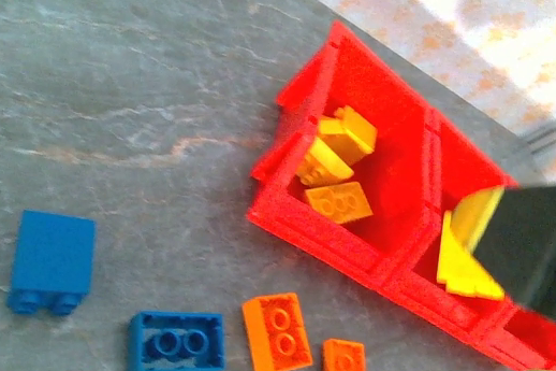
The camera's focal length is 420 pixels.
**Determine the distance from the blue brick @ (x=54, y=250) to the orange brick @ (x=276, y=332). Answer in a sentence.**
They're about 0.137 meters apart.

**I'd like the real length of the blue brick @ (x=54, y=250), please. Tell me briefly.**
Maybe 0.045 meters.

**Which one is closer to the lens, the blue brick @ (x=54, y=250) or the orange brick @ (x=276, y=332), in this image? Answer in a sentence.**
The blue brick is nearer the lens.

